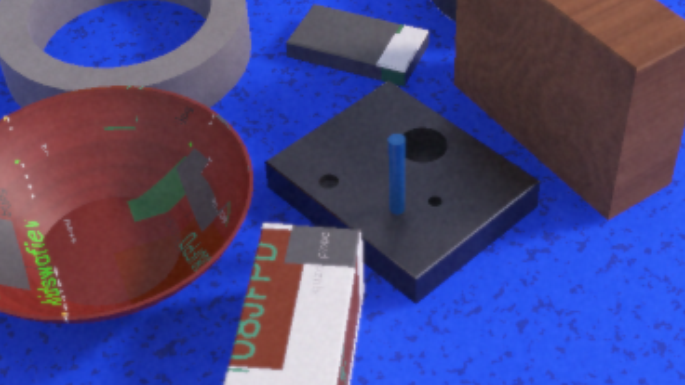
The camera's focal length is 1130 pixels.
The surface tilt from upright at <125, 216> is 90°.
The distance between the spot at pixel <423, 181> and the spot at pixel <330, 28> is 10 cm.
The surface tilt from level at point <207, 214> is 43°.
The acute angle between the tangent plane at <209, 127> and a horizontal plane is 58°.
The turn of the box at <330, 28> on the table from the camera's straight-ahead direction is 64°.
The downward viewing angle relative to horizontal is 47°.
